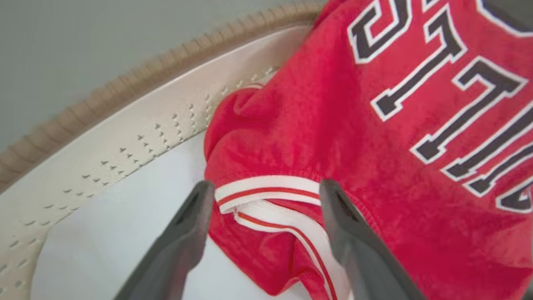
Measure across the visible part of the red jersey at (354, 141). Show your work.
Physical size ≈ 19.2 cm
Edges: (236, 92), (532, 215)
Size in the image = √((532 − 236)² + (215 − 92)²) = 321 px
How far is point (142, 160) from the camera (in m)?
0.191
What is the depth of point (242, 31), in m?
0.148
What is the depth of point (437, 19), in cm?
13.8
